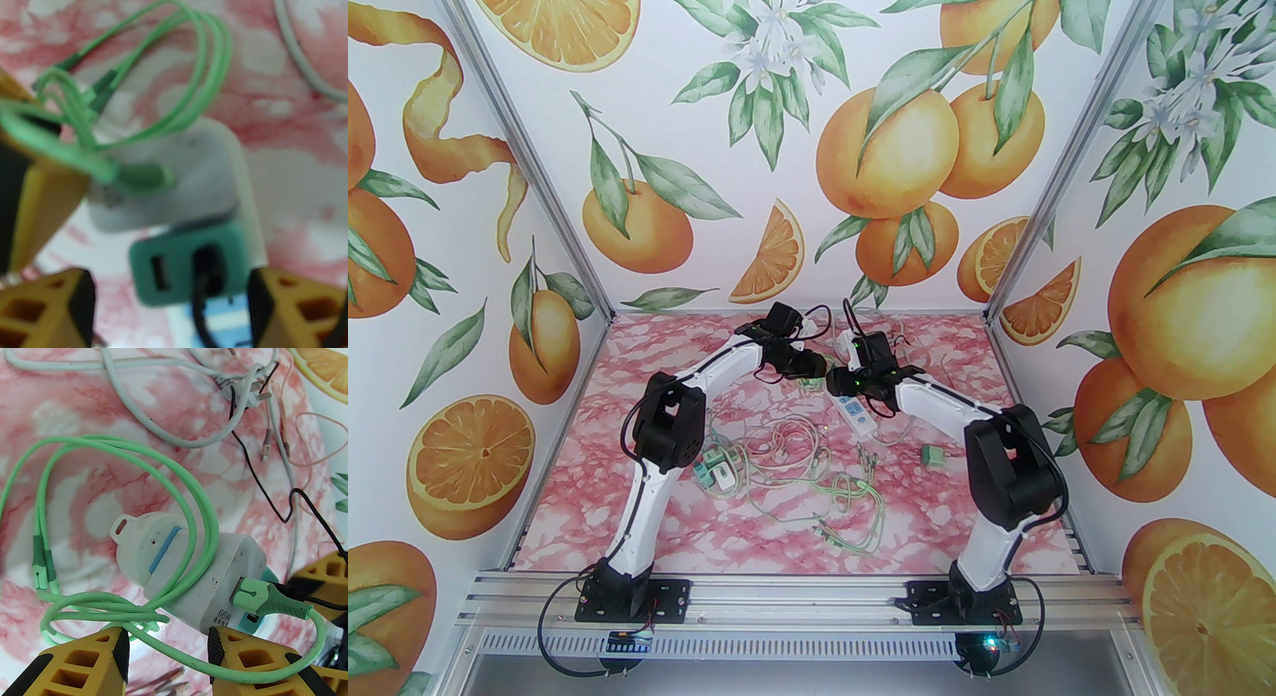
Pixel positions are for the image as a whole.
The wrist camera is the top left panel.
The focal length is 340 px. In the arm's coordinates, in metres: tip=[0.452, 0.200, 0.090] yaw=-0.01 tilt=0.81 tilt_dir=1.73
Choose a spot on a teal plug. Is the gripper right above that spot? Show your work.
Teal plug: at (176, 249)
Going straight down, the gripper lands at: (185, 285)
Error right in the picture ~ -0.003 m
Error up in the picture ~ 0.012 m
Picture right, in the arm's axes = (cos(yaw), sin(yaw)) = (cos(-0.01), sin(-0.01)) = (1.000, -0.010)
Picture up, in the arm's axes = (-sin(yaw), cos(yaw)) = (0.010, 1.000)
Move = error right * picture right + error up * picture up = -0.003 * (1.000, -0.010) + 0.012 * (0.010, 1.000) = (-0.003, 0.012) m
Goal = tip + move = (0.452, 0.200) + (-0.003, 0.012) = (0.449, 0.212) m
Distance to move = sqrt((-0.003)**2 + 0.012**2) = 0.012 m
Lined up (within 0.02 m)? 0.012 < 0.02, so yes
